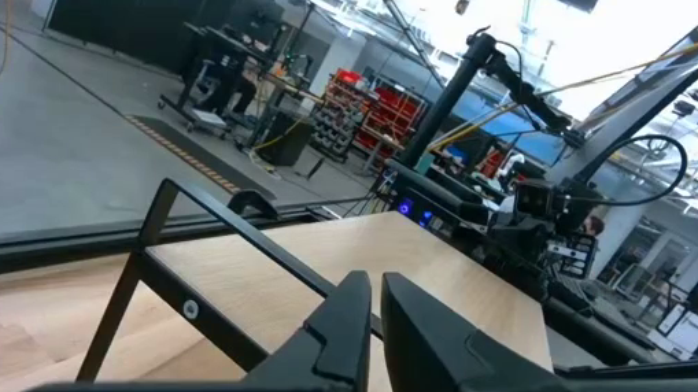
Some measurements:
Is it more than 1 m from the camera to the spot at pixel (93,169)? yes
Range to the spot at pixel (335,141) in m? ~5.69 m
Between the spot at pixel (93,169) and the spot at pixel (71,184), how far is it in m? ~0.29 m
the spot at pixel (71,184) or the spot at pixel (78,250) nearer to camera the spot at pixel (78,250)
Could you work out the distance between the spot at pixel (248,195) and the spot at pixel (431,161) in m? ~0.74 m
closer to camera: the spot at pixel (431,161) or the spot at pixel (84,93)? the spot at pixel (431,161)
How far would I have to move to get from the spot at pixel (84,93) to the spot at pixel (335,141) in a straight line in m? ~2.87 m
